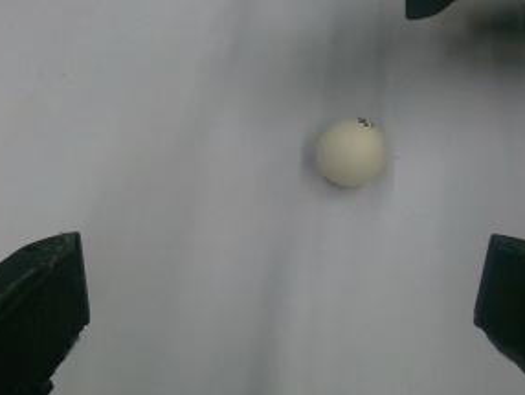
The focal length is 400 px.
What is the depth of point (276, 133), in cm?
27.3
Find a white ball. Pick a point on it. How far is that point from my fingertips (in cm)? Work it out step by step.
Where the fingertips would meet: pixel (280, 247), depth ≈ 11.4 cm
White ball: pixel (353, 149), depth ≈ 22.1 cm
Forward = object depth - fingertip depth = 22.1 - 11.4 = 10.7 cm
Right of the fingertips ≈ 5.0 cm
Down from the fingertips ≈ -4.7 cm
Straight-line distance = √(forward² + right² + down²) = √(10.7² + 5.0² + (-4.7)²) = 12.7 cm
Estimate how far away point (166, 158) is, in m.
0.274
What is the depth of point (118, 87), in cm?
30.3
